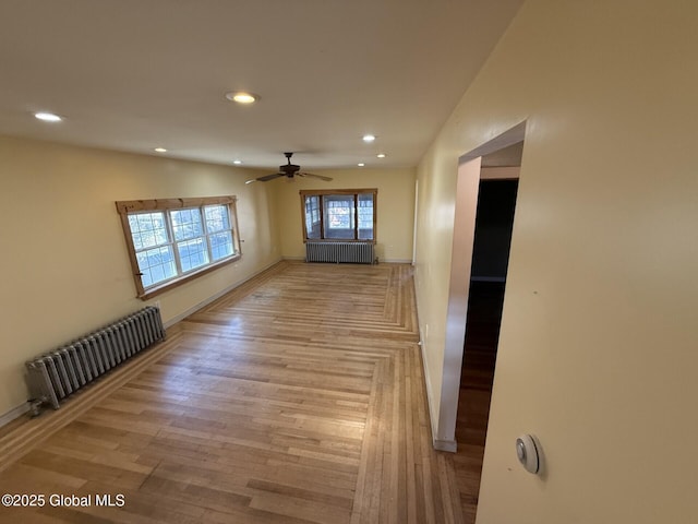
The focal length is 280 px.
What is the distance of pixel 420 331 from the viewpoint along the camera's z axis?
12.5 ft

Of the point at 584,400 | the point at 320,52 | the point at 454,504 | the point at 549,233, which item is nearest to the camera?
the point at 584,400

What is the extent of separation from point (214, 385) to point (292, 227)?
527 centimetres

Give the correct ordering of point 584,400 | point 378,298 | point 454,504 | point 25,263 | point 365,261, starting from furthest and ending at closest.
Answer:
point 365,261, point 378,298, point 25,263, point 454,504, point 584,400

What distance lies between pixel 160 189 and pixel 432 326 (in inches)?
162

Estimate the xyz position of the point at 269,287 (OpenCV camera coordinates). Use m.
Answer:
(-1.66, 0.54, 5.81)

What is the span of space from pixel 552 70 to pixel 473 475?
242 centimetres

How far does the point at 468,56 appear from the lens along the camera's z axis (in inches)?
43.3

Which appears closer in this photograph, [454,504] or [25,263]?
[454,504]

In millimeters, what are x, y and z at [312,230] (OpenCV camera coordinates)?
(-1018, -866, 7727)

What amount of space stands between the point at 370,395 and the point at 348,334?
1209 millimetres

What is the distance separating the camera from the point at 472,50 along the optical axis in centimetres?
106

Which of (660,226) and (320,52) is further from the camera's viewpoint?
(320,52)

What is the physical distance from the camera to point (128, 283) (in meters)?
3.55

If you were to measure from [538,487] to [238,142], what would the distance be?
3.23 meters

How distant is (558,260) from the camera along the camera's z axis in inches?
25.8

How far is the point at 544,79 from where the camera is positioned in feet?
2.33

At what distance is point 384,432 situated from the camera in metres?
2.34

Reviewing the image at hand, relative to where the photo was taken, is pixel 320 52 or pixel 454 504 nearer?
pixel 320 52

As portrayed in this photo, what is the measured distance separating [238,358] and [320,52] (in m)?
3.32

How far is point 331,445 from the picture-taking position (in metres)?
2.23

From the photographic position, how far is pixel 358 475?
6.56ft

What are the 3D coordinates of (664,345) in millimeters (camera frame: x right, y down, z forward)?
(439, 116, 385)
